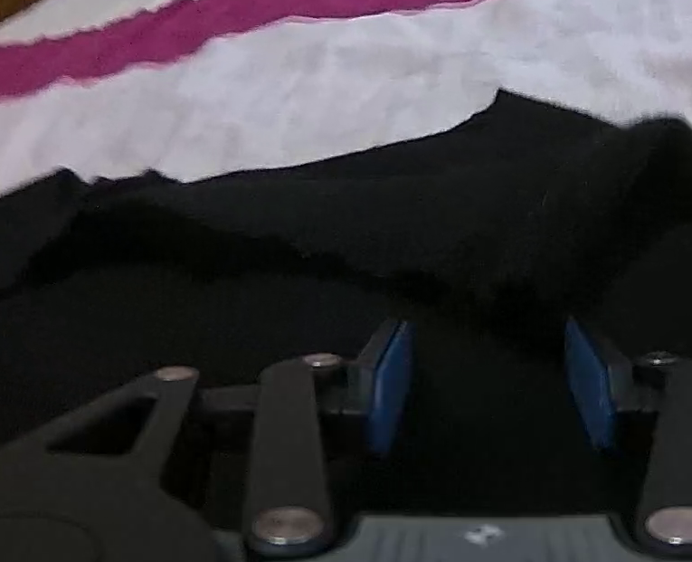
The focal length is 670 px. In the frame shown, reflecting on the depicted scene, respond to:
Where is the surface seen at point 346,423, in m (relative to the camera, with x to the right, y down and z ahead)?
(0.000, 0.021, 0.097)

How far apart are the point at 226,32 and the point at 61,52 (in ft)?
0.959

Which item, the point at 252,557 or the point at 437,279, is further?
the point at 437,279

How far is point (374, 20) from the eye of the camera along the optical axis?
1.272 feet

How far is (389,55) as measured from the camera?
0.336 metres

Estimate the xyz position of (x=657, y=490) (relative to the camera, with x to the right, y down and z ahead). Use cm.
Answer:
(3.0, 2.3, 6.2)

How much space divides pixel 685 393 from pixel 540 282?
63 mm

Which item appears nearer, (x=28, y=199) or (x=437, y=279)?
(x=437, y=279)

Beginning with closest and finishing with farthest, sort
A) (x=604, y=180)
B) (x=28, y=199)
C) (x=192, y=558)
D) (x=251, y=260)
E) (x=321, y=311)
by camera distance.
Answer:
(x=192, y=558)
(x=604, y=180)
(x=321, y=311)
(x=251, y=260)
(x=28, y=199)

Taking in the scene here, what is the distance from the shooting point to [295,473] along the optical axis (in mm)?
72

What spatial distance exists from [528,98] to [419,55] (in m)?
0.088

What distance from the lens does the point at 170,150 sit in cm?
35.1

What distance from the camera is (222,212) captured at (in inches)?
7.87

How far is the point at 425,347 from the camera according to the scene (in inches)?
5.95

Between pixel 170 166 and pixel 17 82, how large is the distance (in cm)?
40.9

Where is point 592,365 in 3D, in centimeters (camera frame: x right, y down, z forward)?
(3.9, 1.4, 10.3)

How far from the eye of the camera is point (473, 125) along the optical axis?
26.5 centimetres

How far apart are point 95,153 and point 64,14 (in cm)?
61.5

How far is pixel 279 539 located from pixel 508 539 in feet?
0.070

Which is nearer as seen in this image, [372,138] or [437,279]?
[437,279]

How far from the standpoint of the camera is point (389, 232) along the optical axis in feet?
0.569

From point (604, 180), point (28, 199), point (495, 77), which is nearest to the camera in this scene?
point (604, 180)

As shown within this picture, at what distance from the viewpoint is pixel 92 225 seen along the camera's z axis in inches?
8.74
